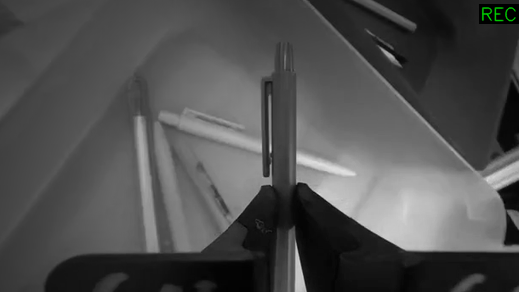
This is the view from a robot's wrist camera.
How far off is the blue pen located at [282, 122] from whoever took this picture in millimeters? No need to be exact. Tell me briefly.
I'd say 102 mm.
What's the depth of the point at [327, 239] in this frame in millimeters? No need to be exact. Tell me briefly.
64 mm from the camera.
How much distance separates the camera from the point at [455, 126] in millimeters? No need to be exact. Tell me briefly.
Around 219 mm.
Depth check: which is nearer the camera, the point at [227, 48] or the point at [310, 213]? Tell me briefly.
the point at [310, 213]
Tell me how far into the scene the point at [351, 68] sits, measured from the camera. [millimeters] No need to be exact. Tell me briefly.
155 mm or so.
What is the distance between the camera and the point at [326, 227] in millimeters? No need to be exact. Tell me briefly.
70 mm or so.
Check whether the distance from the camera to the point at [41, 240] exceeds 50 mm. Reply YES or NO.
YES
